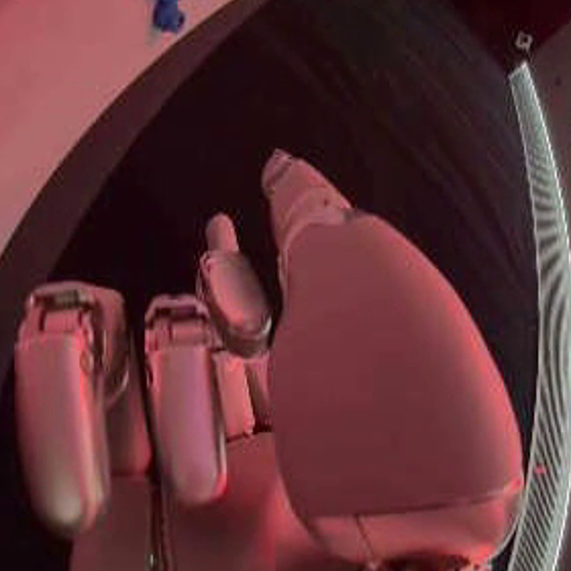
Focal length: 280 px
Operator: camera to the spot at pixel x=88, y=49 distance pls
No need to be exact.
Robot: That's 5 inches.
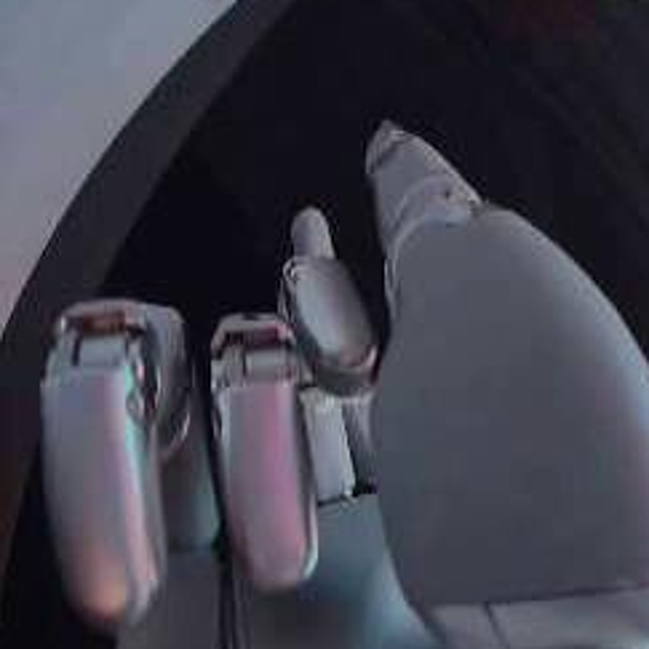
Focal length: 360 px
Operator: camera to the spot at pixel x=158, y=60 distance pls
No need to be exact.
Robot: That's 7 inches.
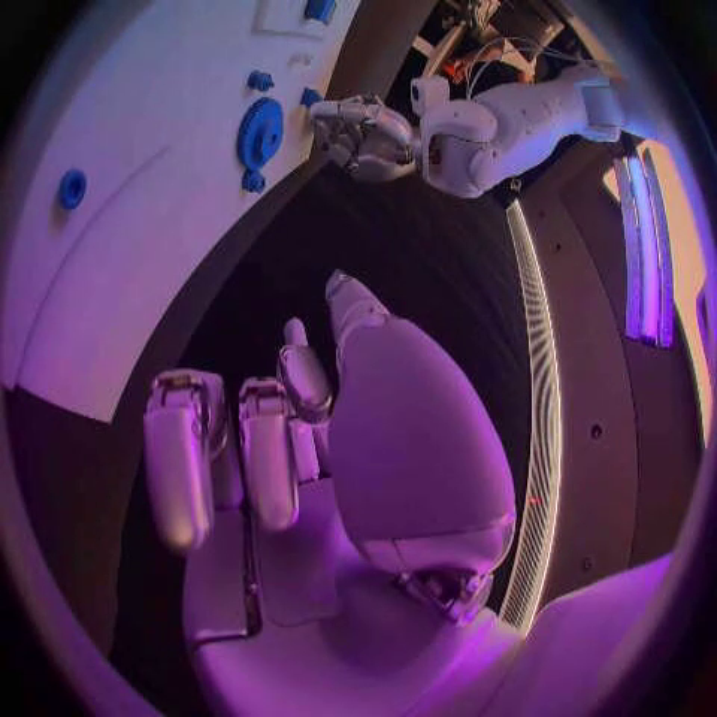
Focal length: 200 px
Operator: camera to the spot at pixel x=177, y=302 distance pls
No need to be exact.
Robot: That's 6 inches.
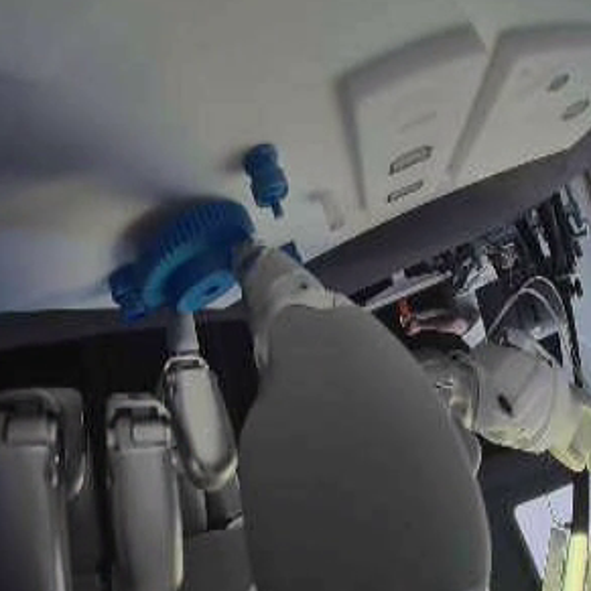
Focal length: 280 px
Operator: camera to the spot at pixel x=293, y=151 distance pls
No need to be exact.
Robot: That's 4 inches.
